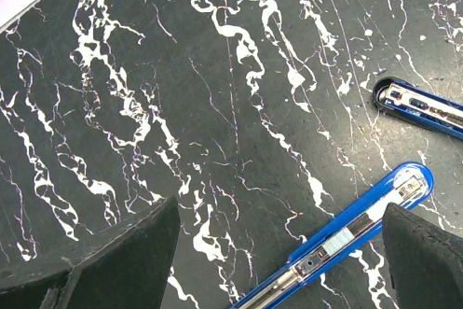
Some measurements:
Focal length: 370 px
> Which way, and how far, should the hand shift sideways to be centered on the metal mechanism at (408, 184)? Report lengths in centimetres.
11.0 cm right
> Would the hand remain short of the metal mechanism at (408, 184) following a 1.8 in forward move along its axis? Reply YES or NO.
YES
